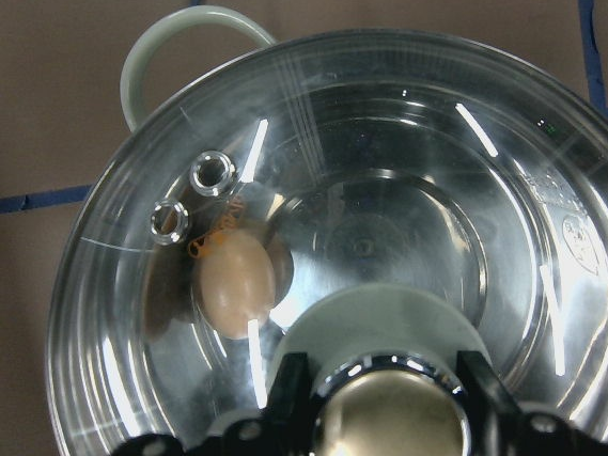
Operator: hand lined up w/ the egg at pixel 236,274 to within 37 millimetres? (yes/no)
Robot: no
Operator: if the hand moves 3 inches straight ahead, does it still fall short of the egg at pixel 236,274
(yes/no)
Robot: yes
